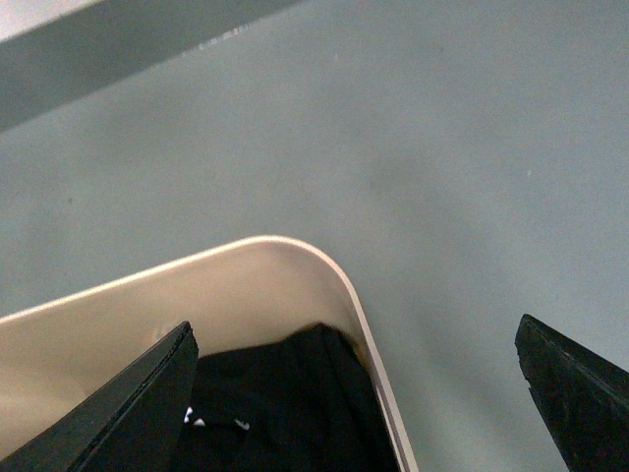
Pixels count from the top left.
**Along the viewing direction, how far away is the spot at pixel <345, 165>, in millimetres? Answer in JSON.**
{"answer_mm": 491}

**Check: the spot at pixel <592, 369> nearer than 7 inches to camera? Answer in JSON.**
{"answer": true}

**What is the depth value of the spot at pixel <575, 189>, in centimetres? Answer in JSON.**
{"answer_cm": 43.7}

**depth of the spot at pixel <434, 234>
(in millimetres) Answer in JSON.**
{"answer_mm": 445}

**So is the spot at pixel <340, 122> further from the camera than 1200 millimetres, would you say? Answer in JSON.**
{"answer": false}

